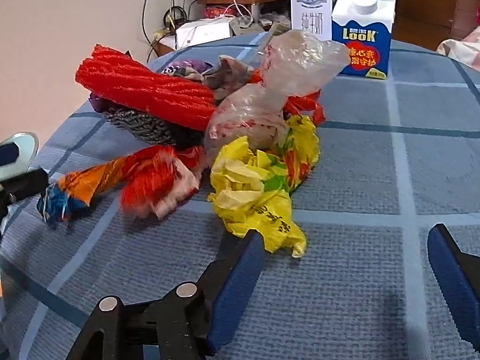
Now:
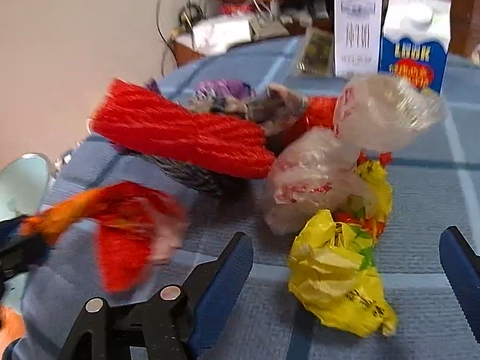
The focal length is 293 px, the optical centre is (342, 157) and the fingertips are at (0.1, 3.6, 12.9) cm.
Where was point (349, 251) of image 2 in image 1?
[260, 168]
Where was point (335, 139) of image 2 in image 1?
[262, 88]
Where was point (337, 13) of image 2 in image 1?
[293, 4]
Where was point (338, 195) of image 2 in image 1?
[261, 132]
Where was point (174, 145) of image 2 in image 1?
[136, 92]
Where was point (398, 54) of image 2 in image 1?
[346, 36]
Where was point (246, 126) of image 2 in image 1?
[197, 87]
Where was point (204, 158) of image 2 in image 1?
[159, 107]
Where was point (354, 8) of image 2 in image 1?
out of view
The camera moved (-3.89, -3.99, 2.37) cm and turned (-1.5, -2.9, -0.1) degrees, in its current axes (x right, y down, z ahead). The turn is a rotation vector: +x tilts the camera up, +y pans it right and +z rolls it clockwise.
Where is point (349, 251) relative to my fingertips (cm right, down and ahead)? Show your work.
Same point in image 1: (260, 168)
Lens distortion: small
With the camera's turn undone = (260, 168) rotated by (1.5, 2.9, 0.1) degrees = (276, 160)
Disparity in y = 160 − 251 = -91 px
Pixels from centre = 160 − 157 = 3 px
Depth = (focal length × move down − pixels from centre × move ahead) / disparity = (293 × (-3.99) − 3 × 2.37) / (-91) = (-1169.07 − 7.11) / (-91) = -1176.18 / (-91) = 12.9 cm
Right of the camera = (x − centre x) × depth / focal length = (349 − 342) × 12.9 / 293 = 0.3 cm
Down from the camera = (y − centre y) × depth / focal length = (251 − 157) × 12.9 / 293 = 4.1 cm
From the fingertips = (right, down, depth) − fingertips = (0.3, 4.1, 12.9) − (0.1, 3.6, 12.9) = (0.2, 0.5, 0.0) cm
Between the fingers? yes
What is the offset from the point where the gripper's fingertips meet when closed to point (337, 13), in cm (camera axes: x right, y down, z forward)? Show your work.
Same point in image 1: (293, 4)
Lens distortion: too large to triangulate
Depth ≈ 30.5 cm
Right of the camera ≈ -0.6 cm
Down from the camera ≈ -16.4 cm
From the fingertips = (right, down, depth) − fingertips = (-0.6, -16.4, 30.5) − (0.1, 3.6, 12.9) = (-0.7, -20.0, 17.6) cm
Between the fingers? no
